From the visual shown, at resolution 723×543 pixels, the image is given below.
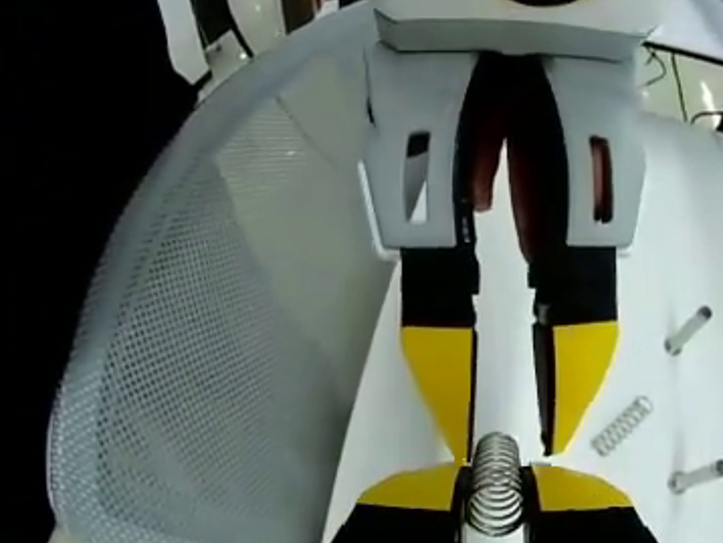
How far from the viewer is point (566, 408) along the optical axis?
11.3 centimetres

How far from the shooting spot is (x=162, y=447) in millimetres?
191

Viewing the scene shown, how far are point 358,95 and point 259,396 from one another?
0.260m

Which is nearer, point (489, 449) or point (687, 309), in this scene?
point (489, 449)

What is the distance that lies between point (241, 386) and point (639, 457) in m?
0.268

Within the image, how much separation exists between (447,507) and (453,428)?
41mm

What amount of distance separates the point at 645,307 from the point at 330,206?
274 millimetres

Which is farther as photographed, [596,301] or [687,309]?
[687,309]

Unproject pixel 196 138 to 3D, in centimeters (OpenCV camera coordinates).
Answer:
(-11.1, -8.3, 25.4)

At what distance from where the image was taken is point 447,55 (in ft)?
0.365

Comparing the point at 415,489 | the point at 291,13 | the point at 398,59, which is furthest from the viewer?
the point at 291,13

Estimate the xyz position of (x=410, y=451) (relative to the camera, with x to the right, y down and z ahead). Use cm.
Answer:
(2.8, 11.9, 26.5)

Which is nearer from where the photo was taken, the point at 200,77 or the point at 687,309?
the point at 687,309

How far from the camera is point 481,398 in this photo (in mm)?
276

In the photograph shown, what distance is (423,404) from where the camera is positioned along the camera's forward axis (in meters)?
0.282

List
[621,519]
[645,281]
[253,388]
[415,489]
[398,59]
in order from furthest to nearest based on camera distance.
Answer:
[645,281], [253,388], [398,59], [415,489], [621,519]

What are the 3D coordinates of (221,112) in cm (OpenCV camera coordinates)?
(-10.1, -10.5, 26.8)

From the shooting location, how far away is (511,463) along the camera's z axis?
0.108 meters

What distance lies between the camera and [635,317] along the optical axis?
28.6cm

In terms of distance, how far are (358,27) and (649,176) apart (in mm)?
333

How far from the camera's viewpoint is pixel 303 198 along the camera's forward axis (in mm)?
337

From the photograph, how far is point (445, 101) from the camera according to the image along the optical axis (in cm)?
11.4

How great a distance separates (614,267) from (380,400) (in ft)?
0.699
